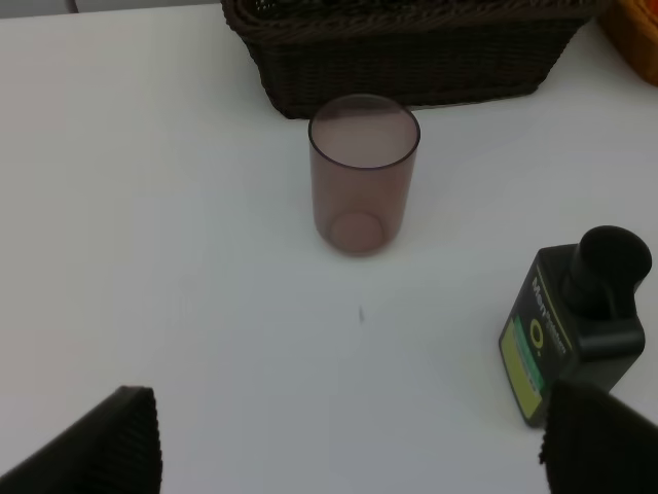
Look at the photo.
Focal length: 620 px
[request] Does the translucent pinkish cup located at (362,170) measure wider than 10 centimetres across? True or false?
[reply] False.
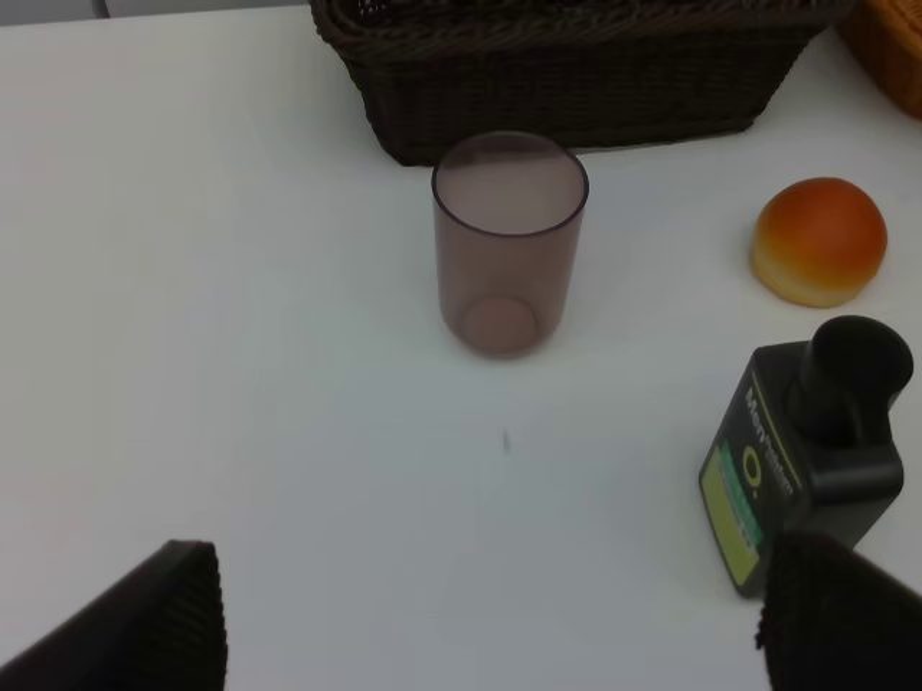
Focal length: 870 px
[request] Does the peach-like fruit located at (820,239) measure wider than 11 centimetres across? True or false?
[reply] False.
